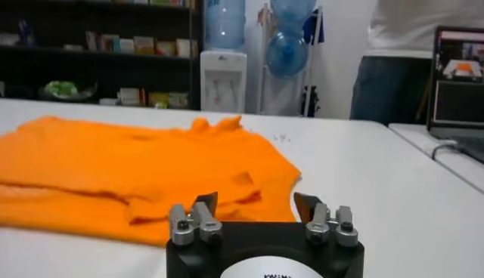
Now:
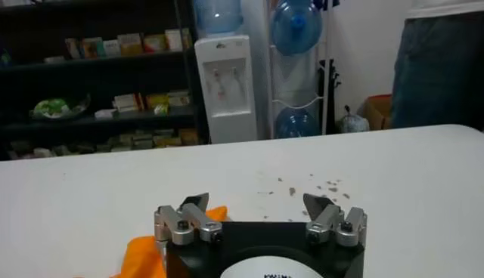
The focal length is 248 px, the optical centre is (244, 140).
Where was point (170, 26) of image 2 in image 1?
[181, 36]
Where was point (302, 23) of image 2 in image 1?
[292, 50]
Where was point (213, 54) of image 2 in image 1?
[215, 64]
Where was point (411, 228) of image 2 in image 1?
[318, 155]
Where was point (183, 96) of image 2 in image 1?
[182, 98]
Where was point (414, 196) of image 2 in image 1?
[327, 146]
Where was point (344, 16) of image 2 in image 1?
[329, 53]
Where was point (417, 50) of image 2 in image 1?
[366, 78]
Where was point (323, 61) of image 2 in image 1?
[306, 86]
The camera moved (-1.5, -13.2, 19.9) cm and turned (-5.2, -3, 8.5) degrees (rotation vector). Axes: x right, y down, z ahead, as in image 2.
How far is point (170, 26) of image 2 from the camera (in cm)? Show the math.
In image 1: (181, 36)
Lens distortion: small
With the camera's turn undone = (181, 36) rotated by (5.2, 3, -8.5) degrees = (176, 20)
Parallax in x = 176 − 170 = 6 px, too small to triangulate
Depth ≈ 161.7 cm
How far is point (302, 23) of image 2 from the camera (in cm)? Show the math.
In image 1: (292, 50)
Lens distortion: small
With the camera's turn undone = (292, 50) rotated by (5.2, 3, -8.5) degrees = (291, 15)
Parallax in x = 291 − 302 = -11 px
Pixels from centre = 291 − 244 = 47 px
Depth = (focal length × move right − pixels from centre × move ahead) ÷ parallax = (248 × (-1.5) − 47 × 19.9) ÷ (-11) = (-372 − 935.3) ÷ (-11) = -1307.3 ÷ (-11) = 118.8 cm
